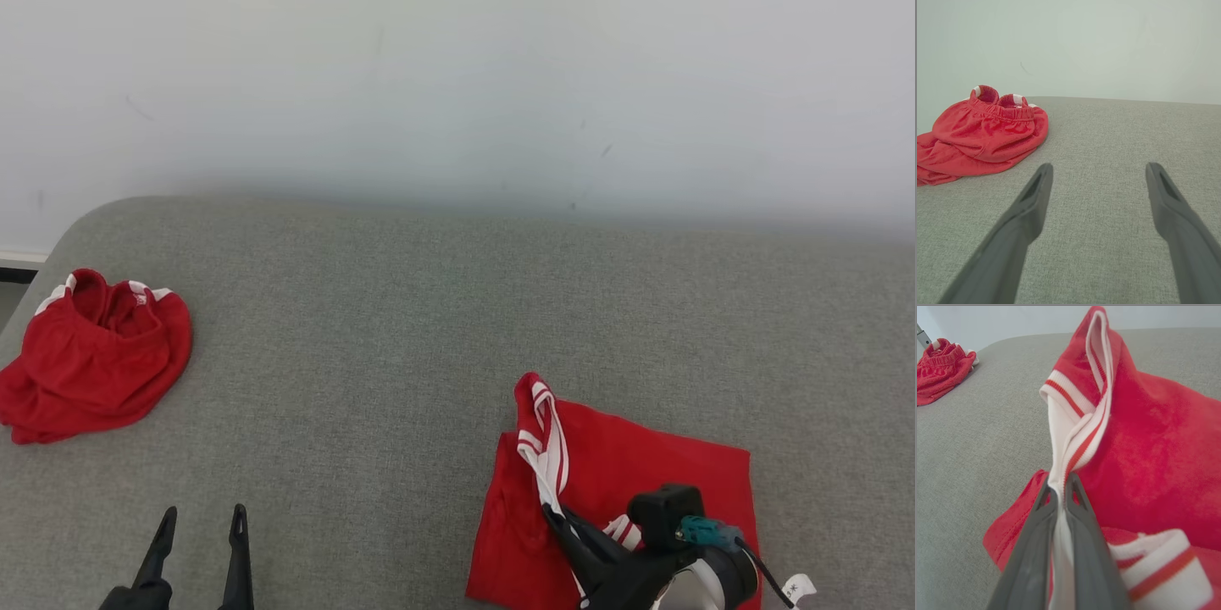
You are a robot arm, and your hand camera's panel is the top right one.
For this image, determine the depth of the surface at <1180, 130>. 32.4 centimeters
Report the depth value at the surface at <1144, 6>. 51.8 centimeters
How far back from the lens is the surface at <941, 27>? 65.3 centimeters
